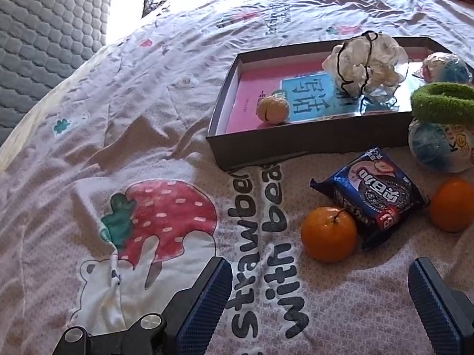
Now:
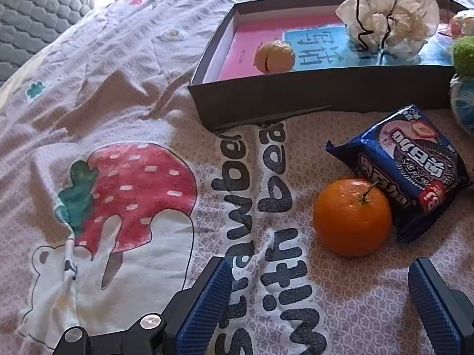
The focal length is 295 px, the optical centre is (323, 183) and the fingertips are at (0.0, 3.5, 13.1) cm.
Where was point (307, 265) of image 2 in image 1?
[297, 268]
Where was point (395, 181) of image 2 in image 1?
[359, 207]
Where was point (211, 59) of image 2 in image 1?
[221, 111]
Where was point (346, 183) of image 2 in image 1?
[323, 209]
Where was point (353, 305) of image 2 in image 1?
[328, 294]
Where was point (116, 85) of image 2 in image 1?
[141, 128]
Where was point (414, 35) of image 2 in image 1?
[387, 81]
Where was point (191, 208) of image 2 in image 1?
[213, 230]
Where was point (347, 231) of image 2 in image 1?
[323, 244]
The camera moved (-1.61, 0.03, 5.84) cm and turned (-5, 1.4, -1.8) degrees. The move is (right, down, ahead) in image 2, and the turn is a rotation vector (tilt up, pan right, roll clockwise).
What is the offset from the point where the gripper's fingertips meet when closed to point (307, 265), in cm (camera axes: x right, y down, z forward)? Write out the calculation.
Same point in image 1: (297, 268)
Lens distortion: small
With the camera's turn undone = (297, 268) rotated by (5, -1.4, 1.8) degrees = (288, 240)
Shift in y = 240 - 265 = -25 px
Pixels from centre = 240 - 183 = 57 px
Depth = (focal length * move down - pixels from centre * move ahead) / shift = (295 * 0.03 - 57 * 5.84) / (-25) = (8.85 - 332.88) / (-25) = -324.03 / (-25) = 13.0 cm
Right of the camera = (x - centre x) * depth / focal length = (307 - 323) * 13.0 / 295 = -0.7 cm
Down from the camera = (y - centre y) * depth / focal length = (265 - 183) * 13.0 / 295 = 3.6 cm
Offset = (right, down, depth) - fingertips = (-0.7, 3.6, 13.0) - (0.0, 3.5, 13.1) = (-0.7, 0.1, -0.1) cm
Would the fingertips close on that exact spot? yes
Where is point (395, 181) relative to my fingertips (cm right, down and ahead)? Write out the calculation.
Same point in image 1: (359, 207)
Lens distortion: small
With the camera's turn undone = (359, 207) rotated by (5, -1.4, 1.8) degrees = (351, 182)
Shift in x = 351 - 395 = -44 px
Pixels from centre = 351 - 323 = 28 px
Depth = (focal length * move right - pixels from centre * move ahead) / shift = (295 * (-1.61) - 28 * 5.84) / (-44) = (-474.95 - 163.52) / (-44) = -638.47 / (-44) = 14.5 cm
Right of the camera = (x - centre x) * depth / focal length = (395 - 323) * 14.5 / 295 = 3.5 cm
Down from the camera = (y - centre y) * depth / focal length = (181 - 183) * 14.5 / 295 = -0.1 cm
Offset = (right, down, depth) - fingertips = (3.5, -0.1, 14.5) - (0.0, 3.5, 13.1) = (3.5, -3.6, 1.4) cm
Would the fingertips close on that exact spot? no
